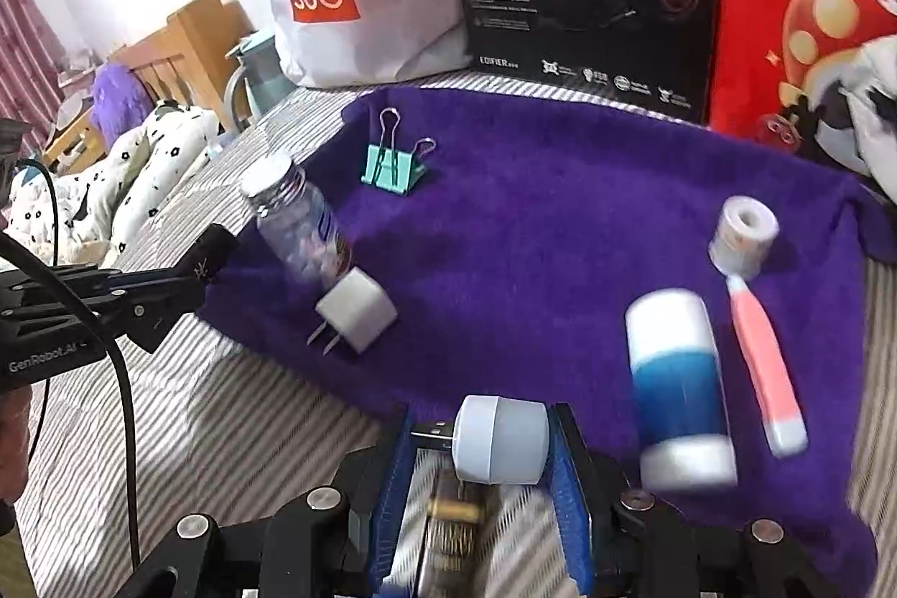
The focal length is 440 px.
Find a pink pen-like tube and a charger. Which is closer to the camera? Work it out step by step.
Pink pen-like tube: pixel (785, 428), depth ≈ 14.2 cm
Charger: pixel (358, 308), depth ≈ 20.1 cm
Depths: 14.2 < 20.1
Closer to the camera: pink pen-like tube
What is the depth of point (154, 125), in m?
1.05
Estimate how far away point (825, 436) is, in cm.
12.8
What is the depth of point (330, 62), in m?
0.36
